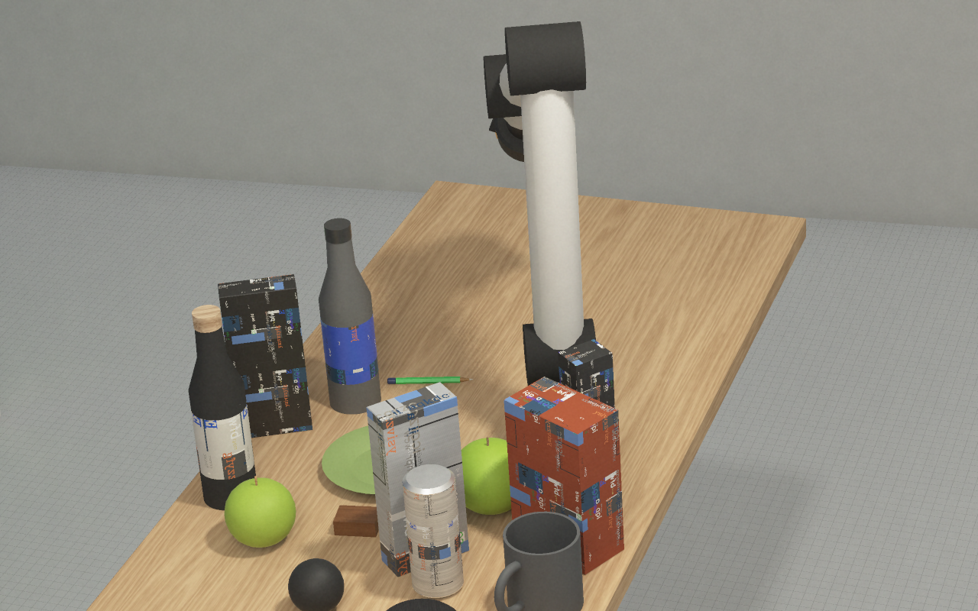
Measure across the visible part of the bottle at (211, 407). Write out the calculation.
Physical span ≈ 5.9 cm
Edge pixels: (191, 410), (246, 403)
Span in pixels = √((246 − 191)² + (410 − 403)²) = 55 px
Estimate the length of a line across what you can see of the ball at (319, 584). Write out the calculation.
Physical span ≈ 5.5 cm
Edge pixels: (288, 584), (343, 584)
Span in pixels = 343 − 288 = 55 px
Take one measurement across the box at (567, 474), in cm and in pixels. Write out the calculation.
Physical span ≈ 12.0 cm
Edge pixels: (510, 479), (620, 471)
Span in pixels = √((620 − 510)² + (479 − 471)²) = 110 px
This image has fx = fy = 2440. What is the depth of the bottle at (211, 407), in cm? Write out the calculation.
Distance = focal length × physical span / span in pixels = 2440 × 5.9 / 55 = 261.7 cm
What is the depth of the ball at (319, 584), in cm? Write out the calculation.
Distance = focal length × physical span / span in pixels = 2440 × 5.5 / 55 = 244.0 cm
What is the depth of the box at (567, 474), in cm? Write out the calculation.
Distance = focal length × physical span / span in pixels = 2440 × 12.0 / 110 = 266.2 cm
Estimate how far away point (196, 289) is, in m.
4.996
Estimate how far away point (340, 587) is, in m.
2.450
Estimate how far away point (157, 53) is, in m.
5.329
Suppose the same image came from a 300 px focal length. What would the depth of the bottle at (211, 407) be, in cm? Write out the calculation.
Distance = focal length × physical span / span in pixels = 300 × 5.9 / 55 = 32.2 cm
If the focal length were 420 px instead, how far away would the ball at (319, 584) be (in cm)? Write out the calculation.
Distance = focal length × physical span / span in pixels = 420 × 5.5 / 55 = 42.0 cm
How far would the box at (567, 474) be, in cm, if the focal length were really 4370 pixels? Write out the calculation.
Distance = focal length × physical span / span in pixels = 4370 × 12.0 / 110 = 476.7 cm
